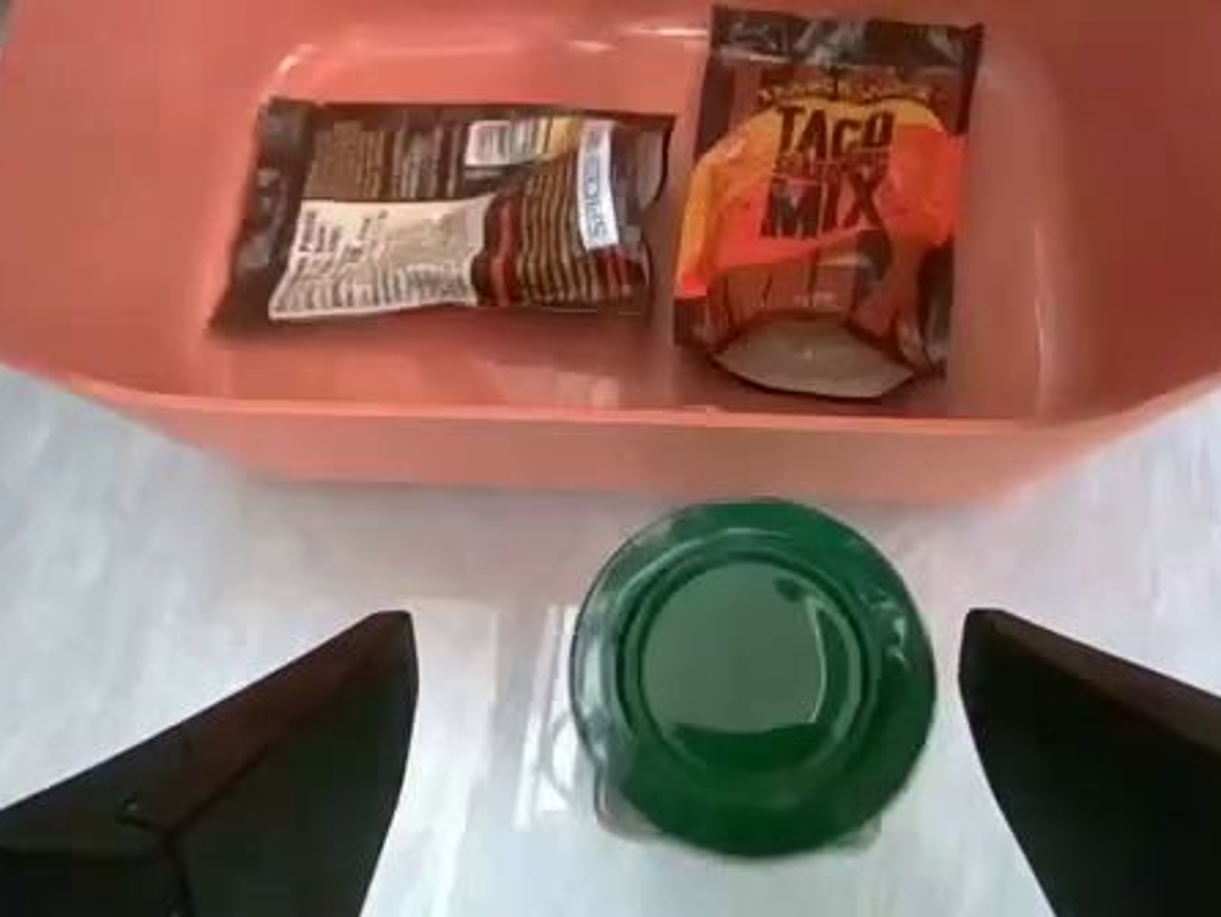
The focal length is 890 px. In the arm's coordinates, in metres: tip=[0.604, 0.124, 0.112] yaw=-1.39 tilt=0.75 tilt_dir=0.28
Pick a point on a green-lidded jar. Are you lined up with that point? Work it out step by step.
Green-lidded jar: at (754, 669)
Where the gripper would land if lowered straight down: (699, 645)
Gap right in the image ≈ 0.005 m
Gap up in the image ≈ -0.004 m
Image right, in the arm's axes = (cos(yaw), sin(yaw)) = (cos(-1.39), sin(-1.39)) = (0.180, -0.984)
Image up, in the arm's axes = (-sin(yaw), cos(yaw)) = (0.984, 0.180)
Move = gap right × image right + gap up × image up = 0.005 × (0.180, -0.984) + (-0.004) × (0.984, 0.180) = (-0.003, -0.006) m
Target = tip + move = (0.604, 0.124) + (-0.003, -0.006) = (0.601, 0.118) m
Distance to move = √((-0.003)² + (-0.006)²) = 0.007 m
Lined up (within 0.02 m)? 0.007 < 0.02, so yes
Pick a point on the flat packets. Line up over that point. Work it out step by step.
Flat packets: at (830, 187)
Where the gripper would land if lowered straight down: (699, 645)
Gap right in the image ≈ 0.039 m
Gap up in the image ≈ 0.141 m
Image right, in the arm's axes = (cos(yaw), sin(yaw)) = (cos(-1.39), sin(-1.39)) = (0.180, -0.984)
Image up, in the arm's axes = (-sin(yaw), cos(yaw)) = (0.984, 0.180)
Move = gap right × image right + gap up × image up = 0.039 × (0.180, -0.984) + 0.141 × (0.984, 0.180) = (0.146, -0.013) m
Target = tip + move = (0.604, 0.124) + (0.146, -0.013) = (0.750, 0.111) m
Distance to move = √(0.146² + (-0.013)²) = 0.147 m
Lined up before moving (within 0.02 m)? 0.147 ≥ 0.02, so no
